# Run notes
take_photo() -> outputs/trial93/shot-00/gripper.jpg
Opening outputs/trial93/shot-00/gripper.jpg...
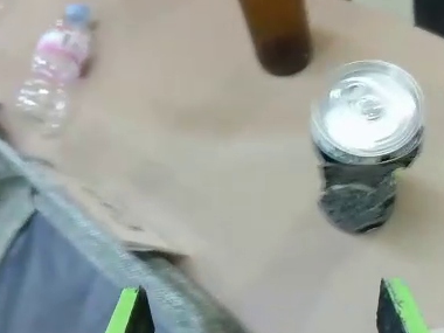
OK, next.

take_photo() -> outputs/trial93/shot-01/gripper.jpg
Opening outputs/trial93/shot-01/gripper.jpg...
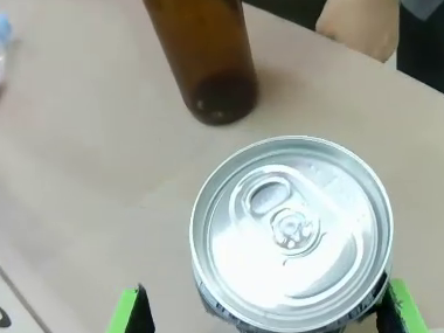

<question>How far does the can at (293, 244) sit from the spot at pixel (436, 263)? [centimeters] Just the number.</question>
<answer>14.2</answer>
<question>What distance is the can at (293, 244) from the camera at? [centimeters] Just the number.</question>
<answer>12.0</answer>
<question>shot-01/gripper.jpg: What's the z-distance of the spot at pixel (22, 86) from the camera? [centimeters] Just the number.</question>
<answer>36.8</answer>
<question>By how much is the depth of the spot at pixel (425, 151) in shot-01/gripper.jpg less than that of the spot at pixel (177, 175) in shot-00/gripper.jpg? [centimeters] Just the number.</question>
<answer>11.1</answer>
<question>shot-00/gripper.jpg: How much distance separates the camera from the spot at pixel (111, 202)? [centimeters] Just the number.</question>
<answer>34.9</answer>
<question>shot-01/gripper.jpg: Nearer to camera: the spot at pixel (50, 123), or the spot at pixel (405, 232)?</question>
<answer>spot at pixel (405, 232)</answer>
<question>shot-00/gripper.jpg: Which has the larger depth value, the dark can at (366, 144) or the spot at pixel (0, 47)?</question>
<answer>spot at pixel (0, 47)</answer>
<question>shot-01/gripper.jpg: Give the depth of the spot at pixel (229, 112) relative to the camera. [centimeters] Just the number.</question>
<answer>28.4</answer>
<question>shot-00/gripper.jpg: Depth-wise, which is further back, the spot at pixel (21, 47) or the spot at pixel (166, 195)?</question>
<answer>spot at pixel (21, 47)</answer>
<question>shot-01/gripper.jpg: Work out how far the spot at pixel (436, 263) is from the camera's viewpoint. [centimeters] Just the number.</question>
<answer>21.4</answer>
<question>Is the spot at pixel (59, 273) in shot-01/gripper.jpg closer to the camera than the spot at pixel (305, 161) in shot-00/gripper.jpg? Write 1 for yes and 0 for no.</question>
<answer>1</answer>
